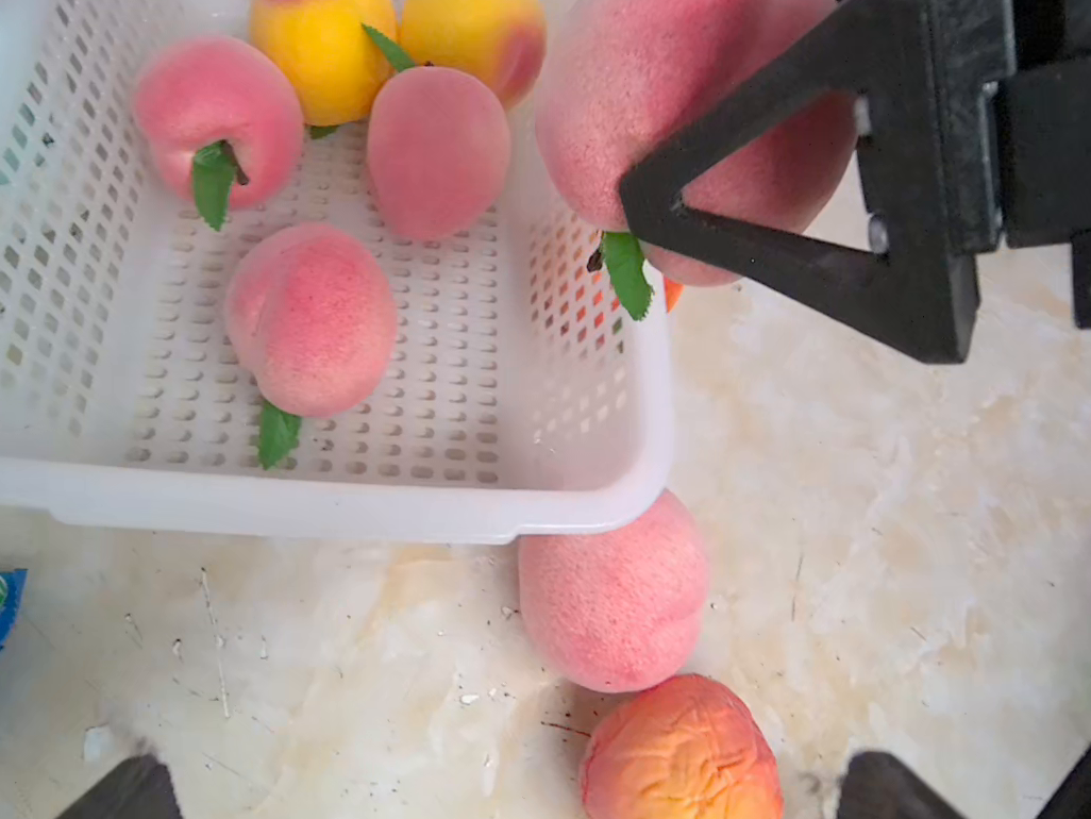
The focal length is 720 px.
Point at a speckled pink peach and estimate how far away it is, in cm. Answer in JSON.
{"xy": [311, 311], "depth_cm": 27.8}
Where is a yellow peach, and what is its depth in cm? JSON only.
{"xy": [473, 23], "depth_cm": 36.5}
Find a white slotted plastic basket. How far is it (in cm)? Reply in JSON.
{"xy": [55, 386], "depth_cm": 28.7}
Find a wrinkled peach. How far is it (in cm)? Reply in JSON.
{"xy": [678, 763], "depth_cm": 25.7}
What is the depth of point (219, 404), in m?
0.331
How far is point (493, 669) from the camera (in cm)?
31.7
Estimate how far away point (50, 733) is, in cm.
27.2
